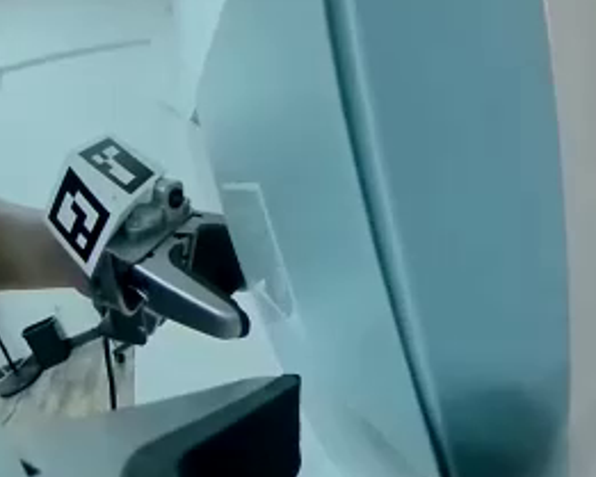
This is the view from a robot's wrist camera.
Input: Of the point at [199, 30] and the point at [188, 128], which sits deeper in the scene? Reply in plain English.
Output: Looks like the point at [188, 128].
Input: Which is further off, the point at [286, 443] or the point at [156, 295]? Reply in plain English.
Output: Probably the point at [156, 295].
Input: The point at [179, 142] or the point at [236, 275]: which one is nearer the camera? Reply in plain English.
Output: The point at [236, 275] is closer to the camera.
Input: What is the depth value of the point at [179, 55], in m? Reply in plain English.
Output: I'd estimate 2.60 m.
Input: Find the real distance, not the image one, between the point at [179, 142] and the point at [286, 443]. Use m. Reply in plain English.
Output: Roughly 3.07 m in a straight line.
